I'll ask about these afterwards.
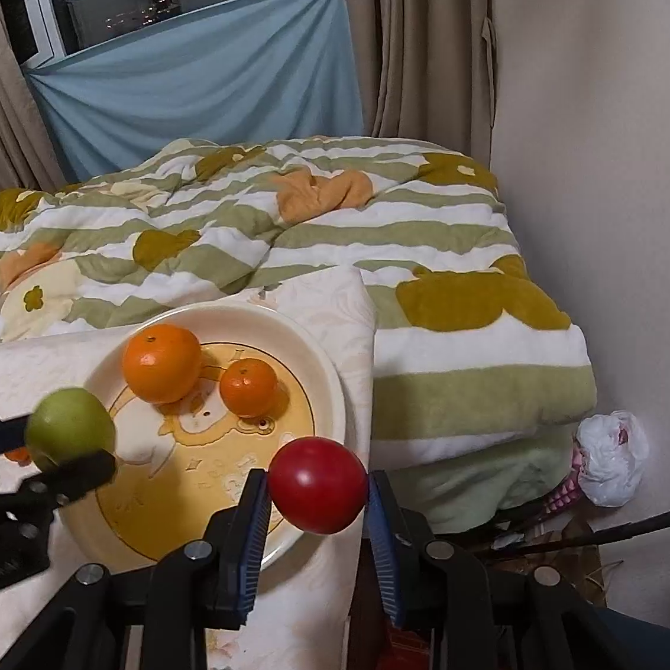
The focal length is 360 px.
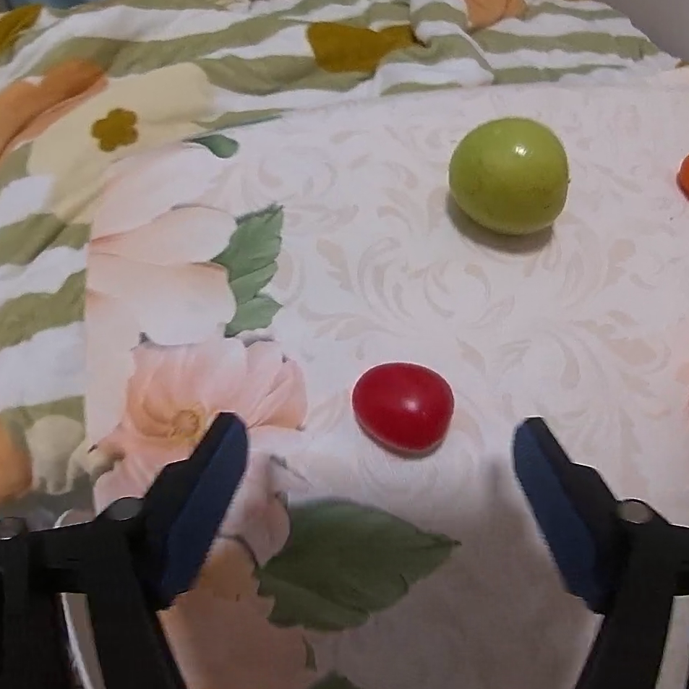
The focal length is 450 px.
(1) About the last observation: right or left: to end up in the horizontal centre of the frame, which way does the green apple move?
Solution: left
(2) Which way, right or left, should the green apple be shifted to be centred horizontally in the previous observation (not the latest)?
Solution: right
